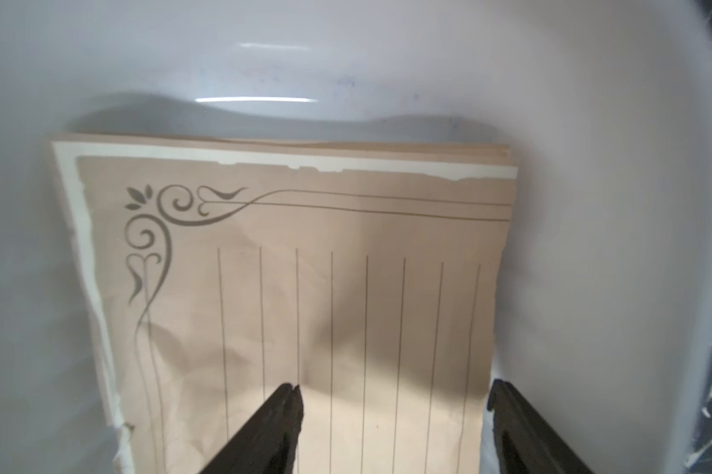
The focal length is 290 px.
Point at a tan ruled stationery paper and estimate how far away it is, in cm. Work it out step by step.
Pixel: (318, 257)
Endpoints: (91, 309), (493, 321)
Span in pixels = √((493 − 91)² + (321 − 309)²) = 402 px
Actual span ≈ 14.1 cm
Distance from the camera = focal length × actual span / span in pixels = 290 × 14.1 / 402 = 10.2 cm
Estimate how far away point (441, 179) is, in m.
0.090
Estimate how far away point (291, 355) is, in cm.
10.4
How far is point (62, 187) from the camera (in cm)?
9.0
